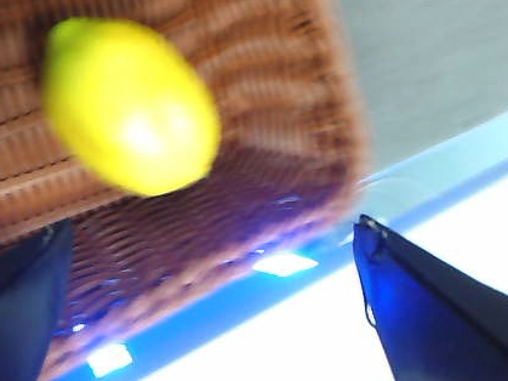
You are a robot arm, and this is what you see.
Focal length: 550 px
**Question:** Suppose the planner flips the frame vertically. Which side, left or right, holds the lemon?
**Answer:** left

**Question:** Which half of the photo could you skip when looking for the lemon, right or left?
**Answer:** right

